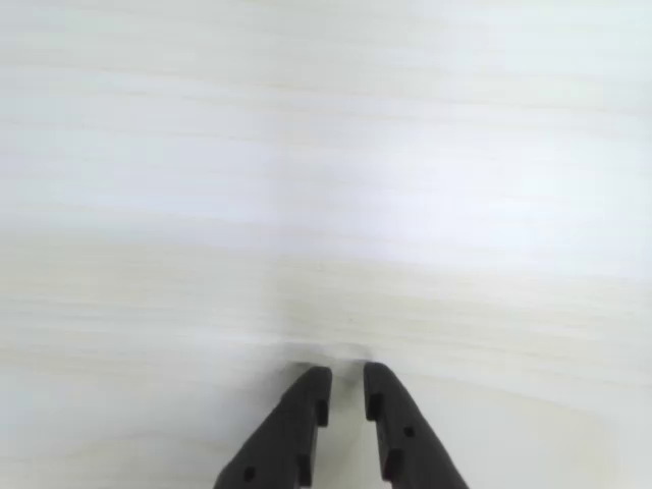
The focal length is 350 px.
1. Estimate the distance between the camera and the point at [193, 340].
Around 13 centimeters.
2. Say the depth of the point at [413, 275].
13 centimeters.
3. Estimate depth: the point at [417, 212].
I'd estimate 13 centimeters.
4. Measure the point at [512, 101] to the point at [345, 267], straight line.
Best guess: 8 centimeters.
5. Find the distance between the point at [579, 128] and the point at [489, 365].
About 9 centimeters apart.
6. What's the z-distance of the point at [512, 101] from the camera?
About 13 centimeters.
